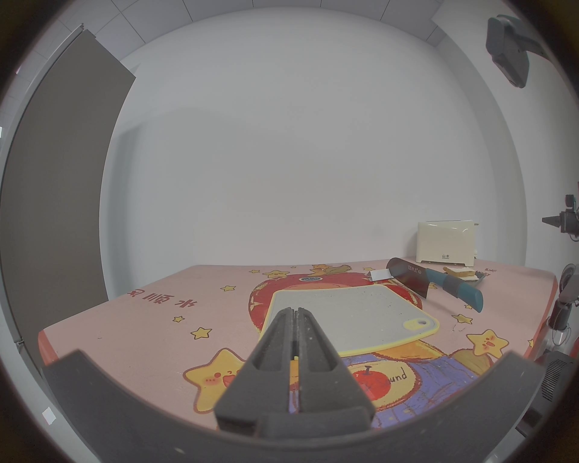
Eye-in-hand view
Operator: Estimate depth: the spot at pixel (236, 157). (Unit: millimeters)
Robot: Approximately 594 mm.
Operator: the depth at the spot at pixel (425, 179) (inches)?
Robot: Approximately 24.2 in.
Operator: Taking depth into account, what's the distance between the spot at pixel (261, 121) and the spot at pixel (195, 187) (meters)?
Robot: Approximately 0.398 m.
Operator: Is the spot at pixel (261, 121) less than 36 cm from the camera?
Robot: No.
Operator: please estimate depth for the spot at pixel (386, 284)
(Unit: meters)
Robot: Approximately 0.341 m.
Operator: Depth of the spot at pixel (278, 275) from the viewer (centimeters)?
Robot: Approximately 48.0 cm.
